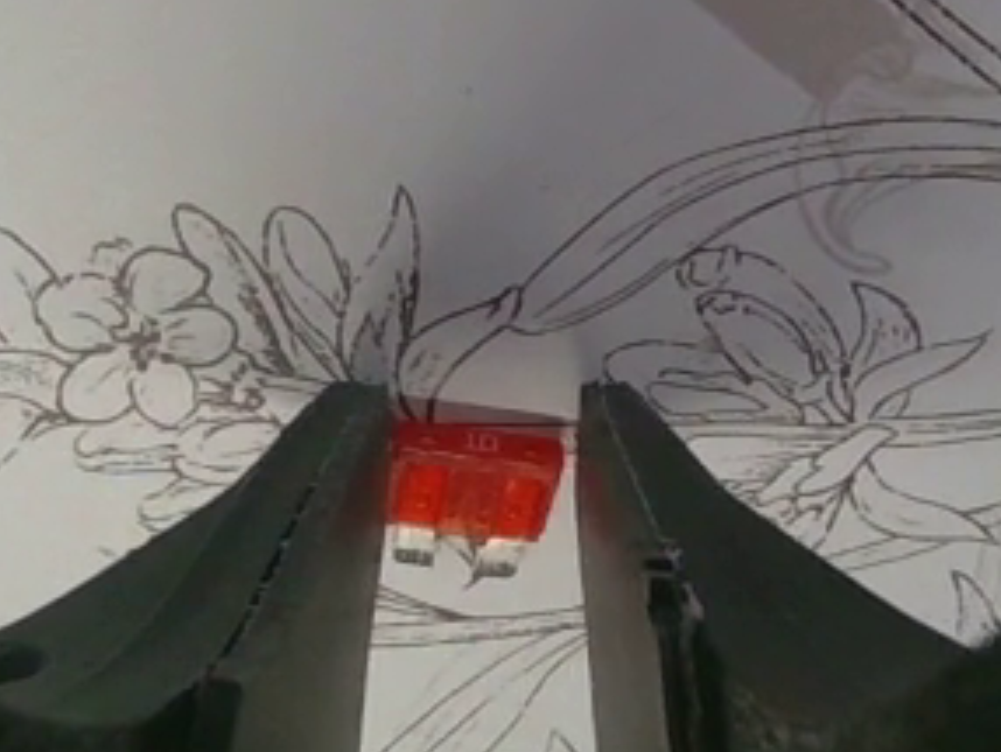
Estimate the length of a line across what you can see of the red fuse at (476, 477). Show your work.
Physical size ≈ 1.3 cm
Endpoints: (469, 541), (482, 423)
Size in the image = √((482 − 469)² + (541 − 423)²) = 119 px
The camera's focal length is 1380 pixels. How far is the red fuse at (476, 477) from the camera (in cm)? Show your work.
Depth = focal length × physical size / size in the image = 1380 × 1.3 / 119 = 15.1 cm
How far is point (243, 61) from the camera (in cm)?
13.4
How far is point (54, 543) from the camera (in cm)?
15.9
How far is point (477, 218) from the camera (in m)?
0.142
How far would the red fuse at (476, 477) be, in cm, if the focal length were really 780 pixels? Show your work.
Depth = focal length × physical size / size in the image = 780 × 1.3 / 119 = 8.5 cm
